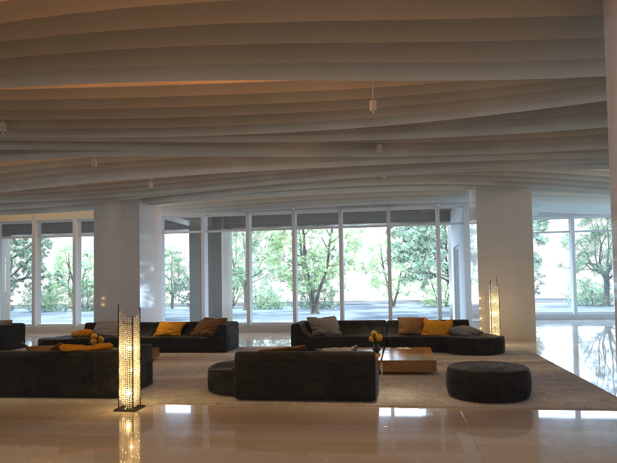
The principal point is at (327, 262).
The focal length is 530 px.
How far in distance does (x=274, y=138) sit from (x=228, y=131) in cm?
74

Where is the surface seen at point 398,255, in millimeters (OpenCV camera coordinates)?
(2053, -185, 15331)

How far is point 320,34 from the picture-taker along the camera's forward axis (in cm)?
508

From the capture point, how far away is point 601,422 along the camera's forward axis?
5128 millimetres

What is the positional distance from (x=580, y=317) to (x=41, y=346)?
1653cm

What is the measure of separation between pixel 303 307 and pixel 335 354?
9517mm

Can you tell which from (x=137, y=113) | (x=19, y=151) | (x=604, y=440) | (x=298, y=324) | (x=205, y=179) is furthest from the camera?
(x=205, y=179)

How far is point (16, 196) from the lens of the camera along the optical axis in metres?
13.0

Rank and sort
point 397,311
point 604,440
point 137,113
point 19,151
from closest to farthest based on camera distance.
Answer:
point 604,440 < point 137,113 < point 19,151 < point 397,311

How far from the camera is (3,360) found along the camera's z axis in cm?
675

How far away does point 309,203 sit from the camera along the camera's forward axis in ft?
48.5

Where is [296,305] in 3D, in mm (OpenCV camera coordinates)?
(-893, 1243, 15463)

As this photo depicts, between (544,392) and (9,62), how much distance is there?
7.00 metres

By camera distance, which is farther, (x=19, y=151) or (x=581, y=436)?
(x=19, y=151)

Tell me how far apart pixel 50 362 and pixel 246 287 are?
9.11 m

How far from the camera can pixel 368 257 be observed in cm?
1544

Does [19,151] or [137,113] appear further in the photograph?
[19,151]

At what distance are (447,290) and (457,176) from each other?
4.43m

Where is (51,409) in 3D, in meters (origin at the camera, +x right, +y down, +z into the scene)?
(-3.14, 1.68, 6.09)

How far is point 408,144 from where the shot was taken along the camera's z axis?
29.1 ft

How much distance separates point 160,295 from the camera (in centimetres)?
1471

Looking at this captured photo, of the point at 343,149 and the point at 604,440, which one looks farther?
the point at 343,149

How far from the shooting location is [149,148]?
8.37 metres
